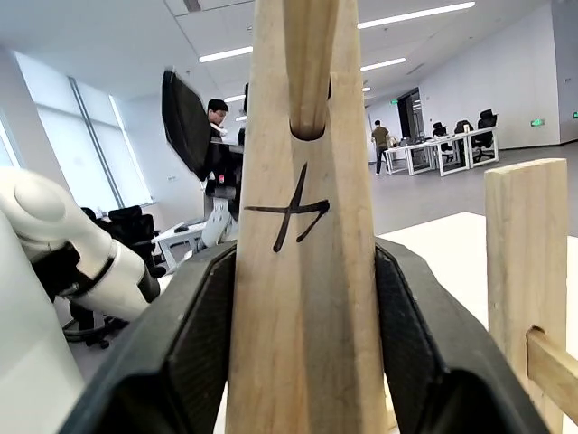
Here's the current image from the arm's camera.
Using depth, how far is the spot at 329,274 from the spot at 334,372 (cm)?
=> 3
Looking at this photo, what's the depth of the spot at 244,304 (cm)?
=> 8
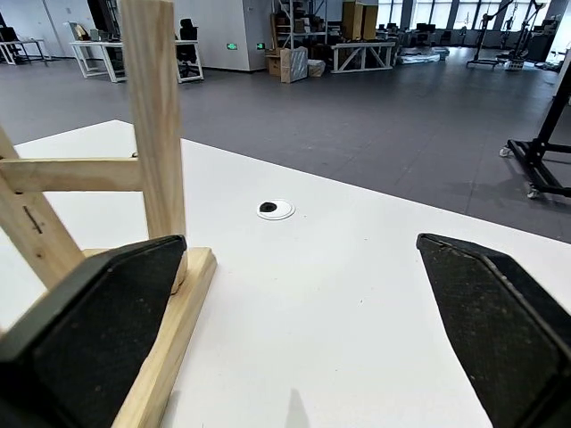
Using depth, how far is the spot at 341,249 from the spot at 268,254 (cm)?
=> 9
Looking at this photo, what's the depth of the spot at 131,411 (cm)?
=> 18
